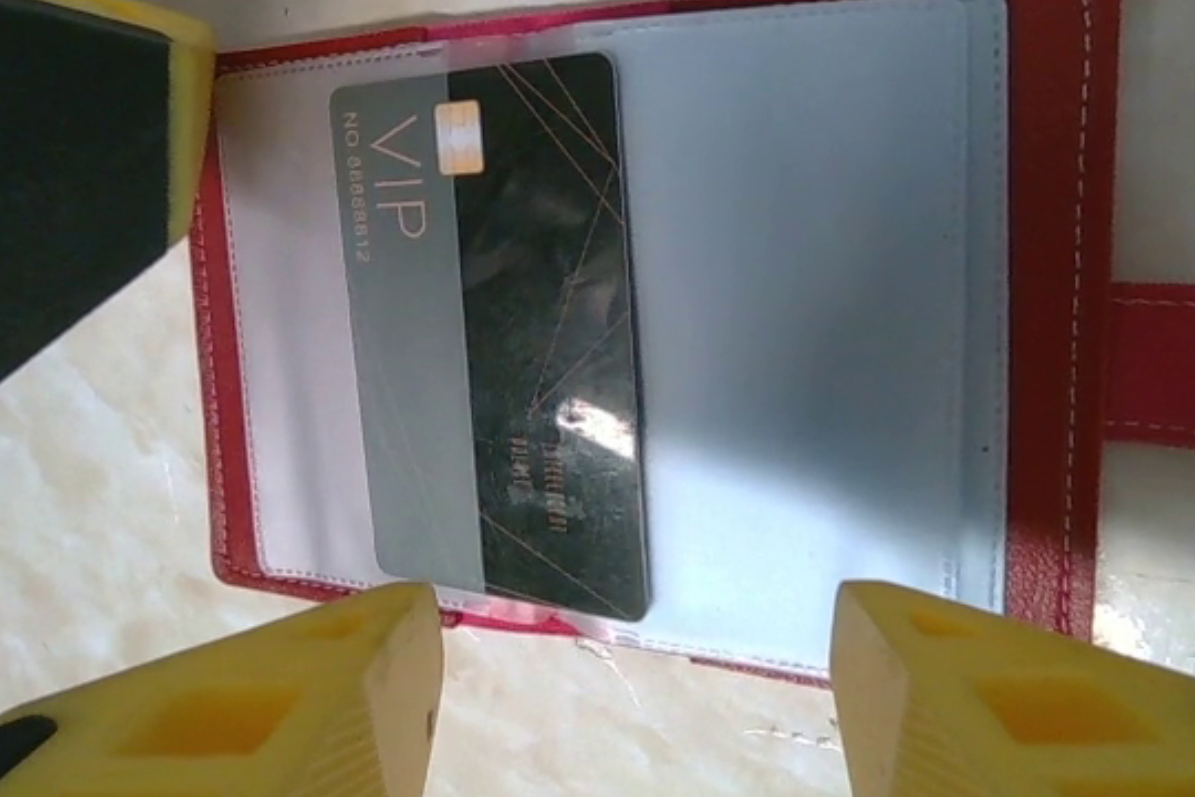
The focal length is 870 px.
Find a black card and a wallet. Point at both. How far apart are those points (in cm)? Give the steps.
Black card: pixel (481, 176), depth ≈ 13.9 cm
Wallet: pixel (864, 353), depth ≈ 12.3 cm
Difference across the image ≈ 6.3 cm
Depth difference = 13.9 − 12.3 = 1.6 cm
Total distance = √(difference across the image² + depth difference²) = √(6.3² + 1.6²) = 6.5 cm
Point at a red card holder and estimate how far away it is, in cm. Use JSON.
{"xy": [1100, 350], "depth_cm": 11.4}
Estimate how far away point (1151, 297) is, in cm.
11.2
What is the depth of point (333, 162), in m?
0.156
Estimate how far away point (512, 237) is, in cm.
13.9
